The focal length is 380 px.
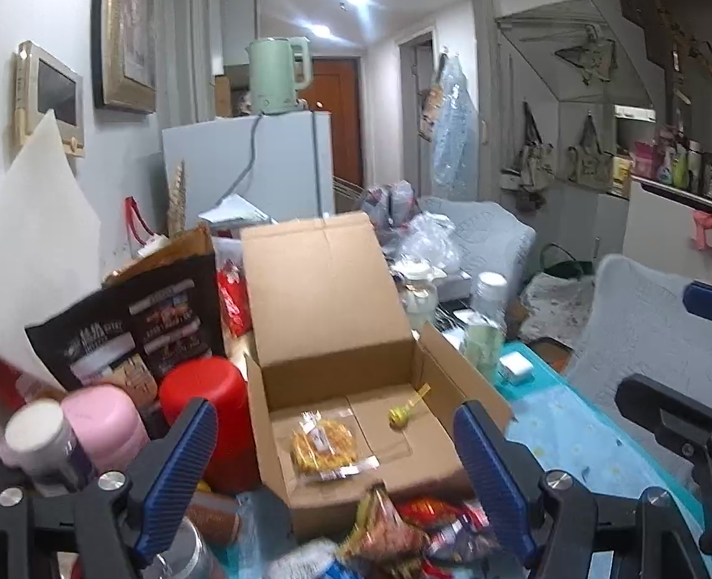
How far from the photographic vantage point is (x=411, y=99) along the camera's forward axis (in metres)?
3.069

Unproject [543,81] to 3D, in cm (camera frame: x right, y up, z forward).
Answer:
(120.8, 131.6, 194.3)

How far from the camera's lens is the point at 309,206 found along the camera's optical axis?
117.8 centimetres

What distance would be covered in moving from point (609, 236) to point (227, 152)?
2026 mm

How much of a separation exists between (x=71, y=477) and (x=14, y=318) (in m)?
0.197

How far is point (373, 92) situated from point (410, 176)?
1.045m

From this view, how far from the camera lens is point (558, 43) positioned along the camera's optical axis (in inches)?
72.50

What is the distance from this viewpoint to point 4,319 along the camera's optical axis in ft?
0.842

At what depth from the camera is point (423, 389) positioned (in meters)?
0.554

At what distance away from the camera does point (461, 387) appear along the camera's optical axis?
45.2 centimetres

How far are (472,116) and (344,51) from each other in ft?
7.086

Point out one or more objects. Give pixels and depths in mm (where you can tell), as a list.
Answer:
- yellow lollipop (401, 415): 508 mm
- black printed bag (134, 332): 379 mm
- clear-wrapped yellow waffle (323, 443)
- pink jar (103, 428): 295 mm
- open cardboard box (352, 379): 560 mm
- white-capped bottle (41, 443): 180 mm

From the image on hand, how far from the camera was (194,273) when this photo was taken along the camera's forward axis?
16.49 inches

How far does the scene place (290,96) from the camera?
103.1 centimetres

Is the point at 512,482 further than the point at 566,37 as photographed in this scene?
No

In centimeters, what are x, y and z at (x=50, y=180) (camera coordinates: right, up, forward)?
(-41.5, 15.5, 38.2)

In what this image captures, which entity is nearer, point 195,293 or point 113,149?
point 195,293

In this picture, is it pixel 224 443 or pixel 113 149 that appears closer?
pixel 224 443
